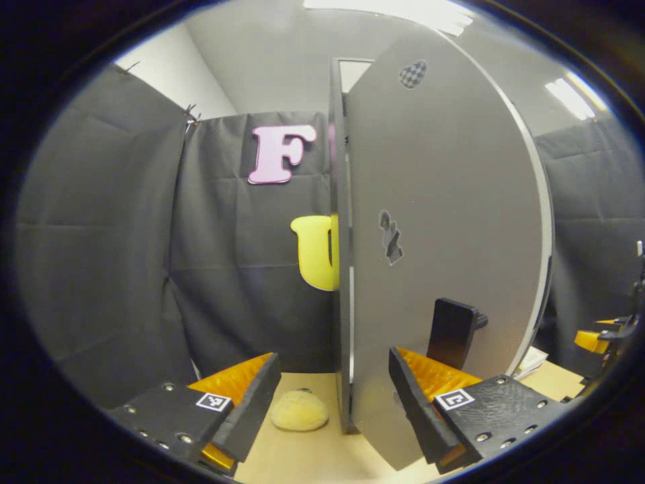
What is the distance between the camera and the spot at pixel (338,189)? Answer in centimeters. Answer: 31.1 centimeters
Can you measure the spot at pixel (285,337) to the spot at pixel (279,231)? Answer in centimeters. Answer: 45.2 centimeters
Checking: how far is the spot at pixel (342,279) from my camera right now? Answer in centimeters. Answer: 31.9 centimeters
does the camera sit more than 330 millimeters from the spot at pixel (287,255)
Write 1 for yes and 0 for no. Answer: 1
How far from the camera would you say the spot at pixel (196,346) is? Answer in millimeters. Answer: 665 millimeters
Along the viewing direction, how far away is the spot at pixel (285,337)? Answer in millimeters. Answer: 729 millimeters
